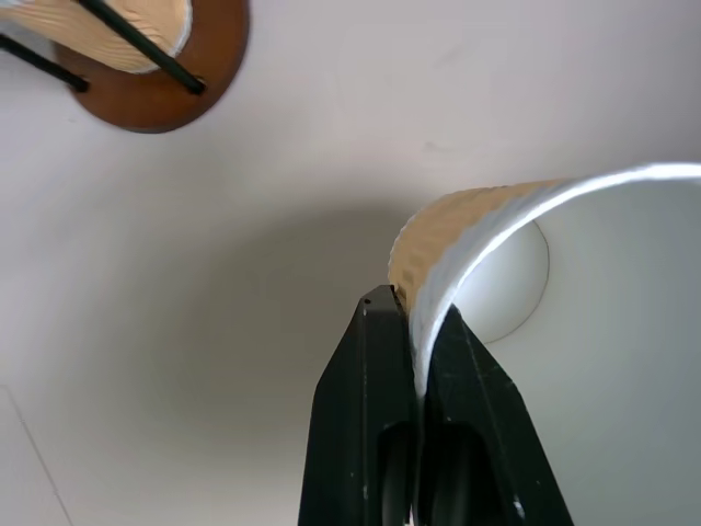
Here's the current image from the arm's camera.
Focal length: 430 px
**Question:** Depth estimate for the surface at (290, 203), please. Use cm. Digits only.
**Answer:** 20.9

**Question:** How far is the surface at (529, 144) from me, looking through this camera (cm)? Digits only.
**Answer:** 19.3

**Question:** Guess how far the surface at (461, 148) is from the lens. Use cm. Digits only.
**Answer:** 19.8

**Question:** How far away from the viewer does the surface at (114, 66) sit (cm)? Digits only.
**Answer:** 19.9

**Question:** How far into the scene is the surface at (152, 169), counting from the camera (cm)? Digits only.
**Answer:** 21.9

